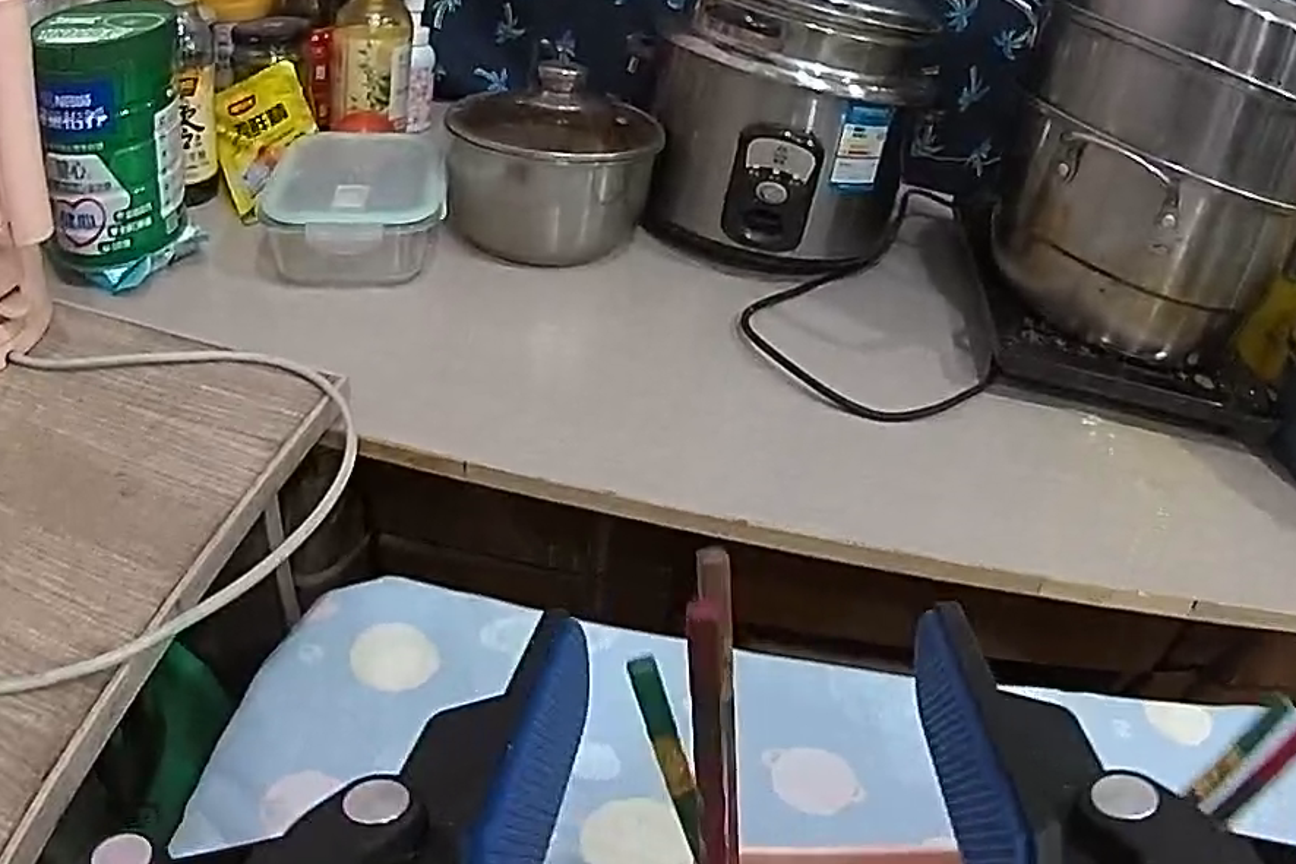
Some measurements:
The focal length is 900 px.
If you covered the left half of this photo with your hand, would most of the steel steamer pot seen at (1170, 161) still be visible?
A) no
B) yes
B

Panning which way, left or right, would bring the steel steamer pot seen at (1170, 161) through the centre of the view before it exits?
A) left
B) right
B

